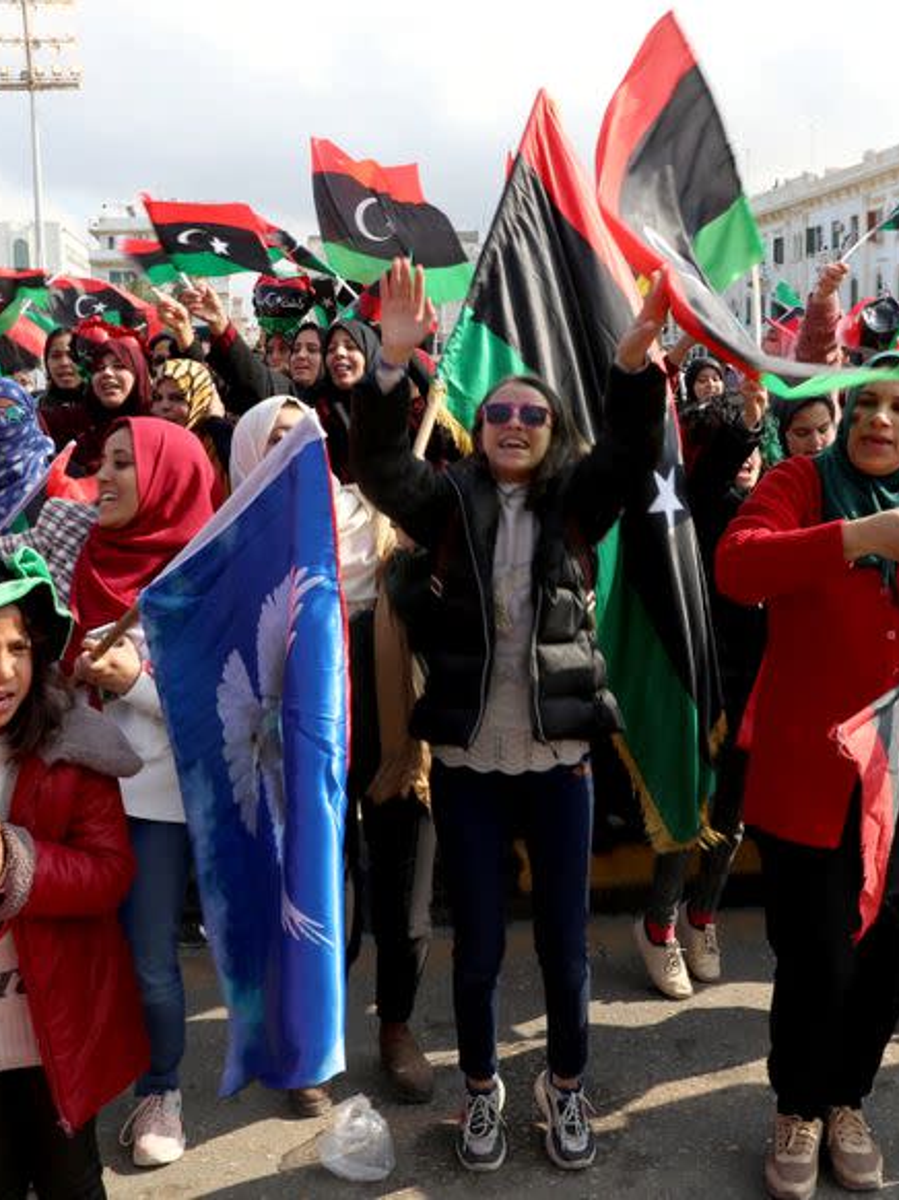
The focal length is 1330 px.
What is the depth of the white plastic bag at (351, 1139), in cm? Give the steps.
Opposite edges: (357, 1094), (357, 1183)
Actual size ≈ 21.9 cm
Size in pixels = 1183 - 1094 = 89 px
Depth = focal length * actual size / size in pixels = 1330 * 21.9 / 89 = 327.3 cm
